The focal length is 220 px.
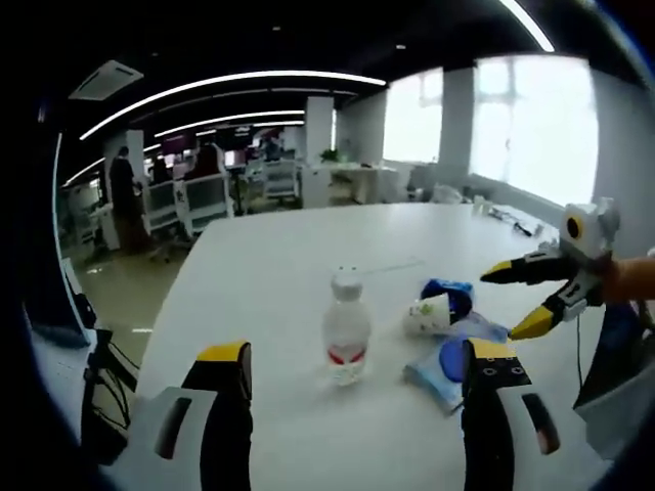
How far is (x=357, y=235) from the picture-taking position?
77.3cm

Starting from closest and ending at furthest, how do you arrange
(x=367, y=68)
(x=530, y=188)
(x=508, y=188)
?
1. (x=530, y=188)
2. (x=508, y=188)
3. (x=367, y=68)

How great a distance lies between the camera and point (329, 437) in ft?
0.652

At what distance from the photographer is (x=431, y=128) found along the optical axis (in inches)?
115.24

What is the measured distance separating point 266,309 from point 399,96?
4.504 m

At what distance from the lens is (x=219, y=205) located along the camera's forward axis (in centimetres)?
169.9

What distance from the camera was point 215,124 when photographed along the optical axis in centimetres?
410.4

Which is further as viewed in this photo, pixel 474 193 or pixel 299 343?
pixel 474 193

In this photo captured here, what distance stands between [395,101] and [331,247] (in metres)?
4.239

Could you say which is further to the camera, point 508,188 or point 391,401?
point 508,188

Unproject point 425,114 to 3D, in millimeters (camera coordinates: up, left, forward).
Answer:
(2326, -1292, 2955)

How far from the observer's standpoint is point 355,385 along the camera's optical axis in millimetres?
276

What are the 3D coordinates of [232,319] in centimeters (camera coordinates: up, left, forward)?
(-13.3, 22.9, 37.5)

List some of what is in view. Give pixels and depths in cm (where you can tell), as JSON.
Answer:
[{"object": "white desk", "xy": [297, 256], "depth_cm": 61.7}, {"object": "water bottle", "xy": [346, 327]}, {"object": "tipped paper cup", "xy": [428, 315], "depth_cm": 32.9}]

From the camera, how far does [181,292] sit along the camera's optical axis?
424 millimetres

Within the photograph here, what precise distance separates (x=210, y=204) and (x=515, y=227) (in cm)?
233.8

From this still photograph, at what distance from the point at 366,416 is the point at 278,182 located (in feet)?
9.109

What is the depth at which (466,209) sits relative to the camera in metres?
1.260
